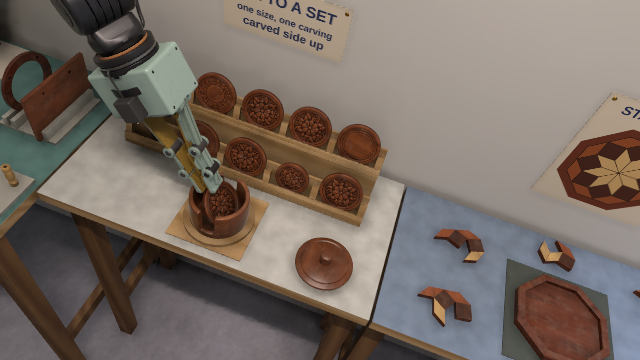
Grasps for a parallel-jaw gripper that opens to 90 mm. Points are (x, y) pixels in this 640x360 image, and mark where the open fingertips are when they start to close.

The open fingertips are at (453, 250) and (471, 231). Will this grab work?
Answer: Yes

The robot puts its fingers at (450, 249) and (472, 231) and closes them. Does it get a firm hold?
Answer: Yes

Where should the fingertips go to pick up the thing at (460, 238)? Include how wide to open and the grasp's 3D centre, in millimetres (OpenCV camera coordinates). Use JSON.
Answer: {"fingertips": [[455, 255], [481, 235]], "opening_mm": 89, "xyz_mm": [307, 135, 954]}

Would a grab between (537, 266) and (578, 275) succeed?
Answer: No

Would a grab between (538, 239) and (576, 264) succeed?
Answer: No

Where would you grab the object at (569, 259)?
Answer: [[536, 245], [574, 272]]

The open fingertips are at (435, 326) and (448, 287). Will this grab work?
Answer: Yes

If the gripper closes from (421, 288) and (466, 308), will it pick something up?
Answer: No

